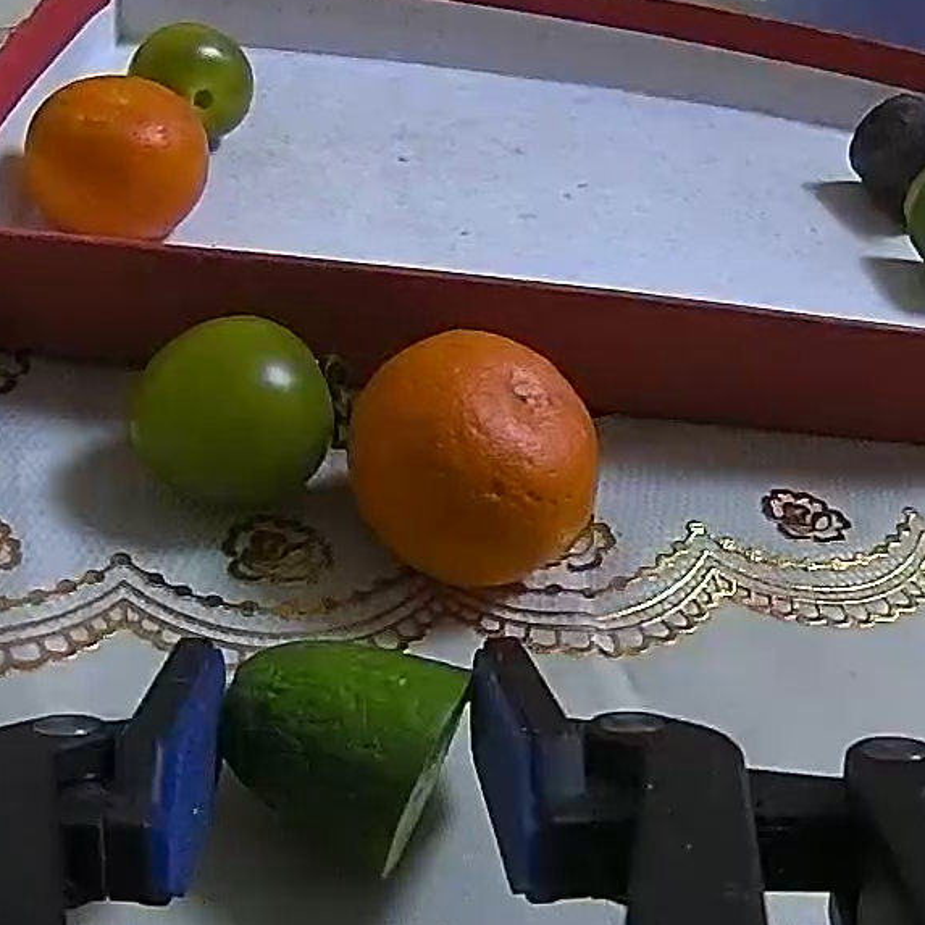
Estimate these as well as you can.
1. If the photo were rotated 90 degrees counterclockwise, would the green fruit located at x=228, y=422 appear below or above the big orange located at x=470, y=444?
below
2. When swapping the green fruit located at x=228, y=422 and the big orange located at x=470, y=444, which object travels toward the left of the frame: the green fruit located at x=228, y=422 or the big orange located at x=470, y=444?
the big orange
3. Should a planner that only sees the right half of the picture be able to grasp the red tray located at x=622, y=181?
yes
